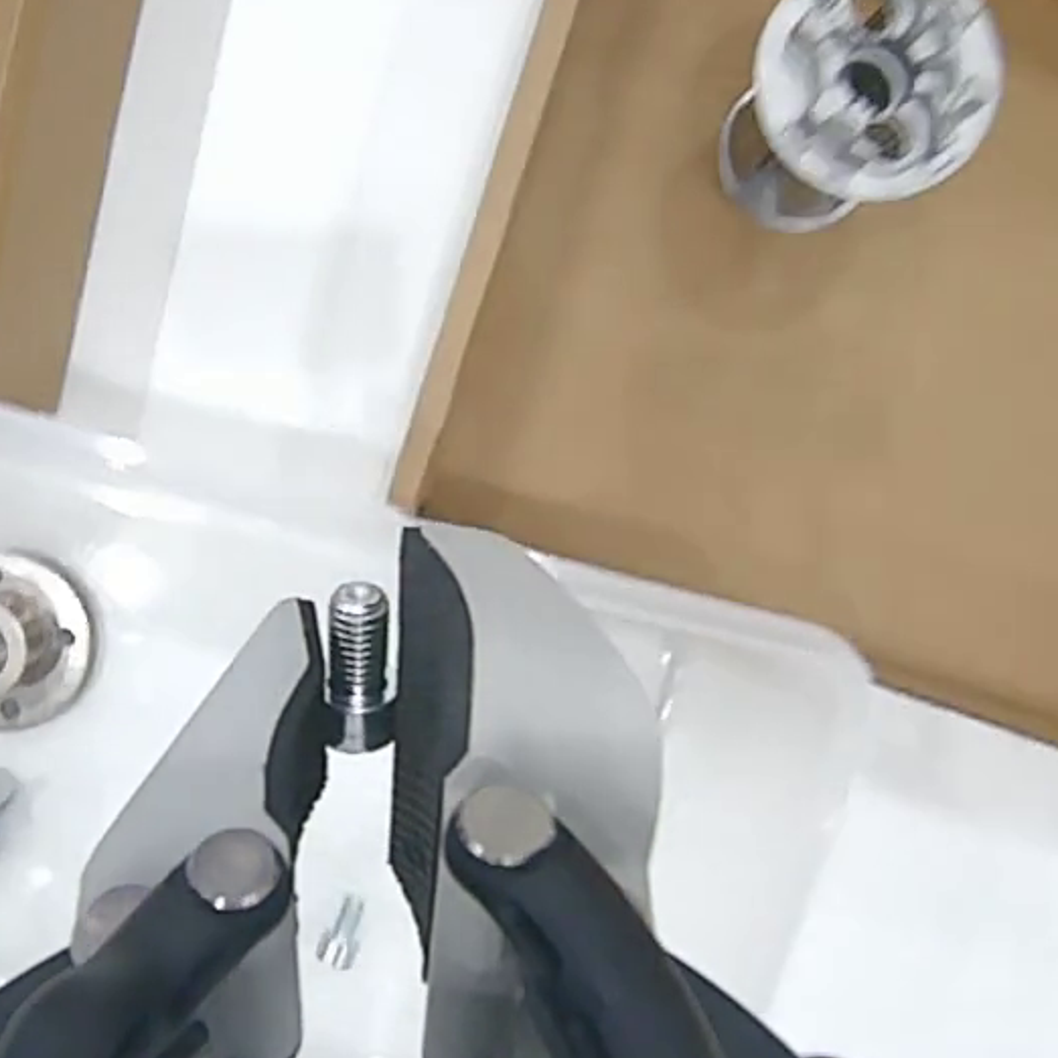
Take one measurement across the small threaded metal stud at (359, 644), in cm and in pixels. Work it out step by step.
True size ~ 2.1 cm
Endpoints: (359, 580), (359, 752)
Size in the image = 752 - 580 = 172 px
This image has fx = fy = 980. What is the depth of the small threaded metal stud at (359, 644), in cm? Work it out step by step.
Depth = focal length * true size / size in the image = 980 * 2.1 / 172 = 12.0 cm
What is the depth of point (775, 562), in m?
0.292
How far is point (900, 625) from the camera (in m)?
0.293
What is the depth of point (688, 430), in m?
0.289
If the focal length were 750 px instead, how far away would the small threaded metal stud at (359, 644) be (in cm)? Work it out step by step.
Depth = focal length * true size / size in the image = 750 * 2.1 / 172 = 9.2 cm
